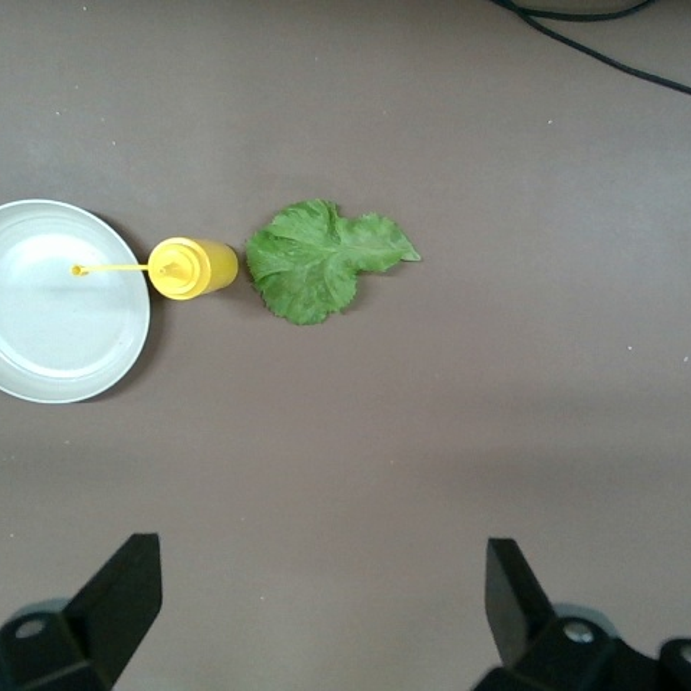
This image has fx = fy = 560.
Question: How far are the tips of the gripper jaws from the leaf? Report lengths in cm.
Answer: approximately 41.5 centimeters

